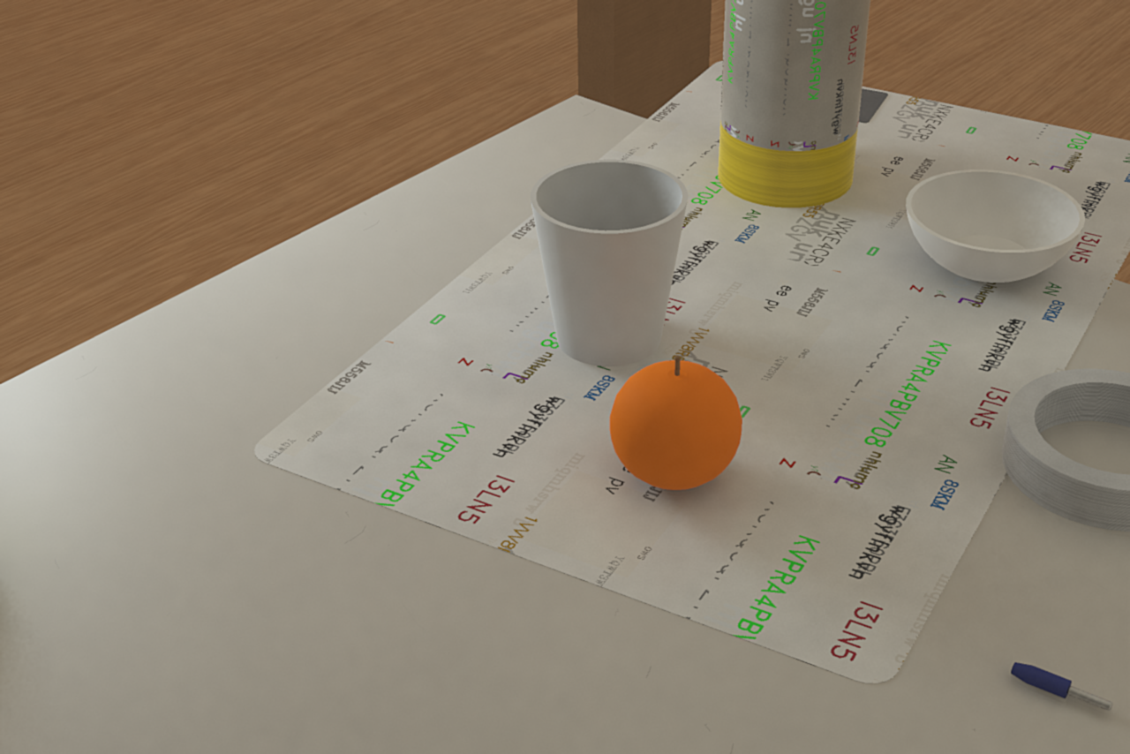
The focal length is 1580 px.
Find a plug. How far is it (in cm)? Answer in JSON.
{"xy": [1056, 684], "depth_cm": 65.1}
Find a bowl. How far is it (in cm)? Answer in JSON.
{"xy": [993, 223], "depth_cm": 96.7}
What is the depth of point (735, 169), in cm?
101.1
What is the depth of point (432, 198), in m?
1.03
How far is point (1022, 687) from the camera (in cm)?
66.0
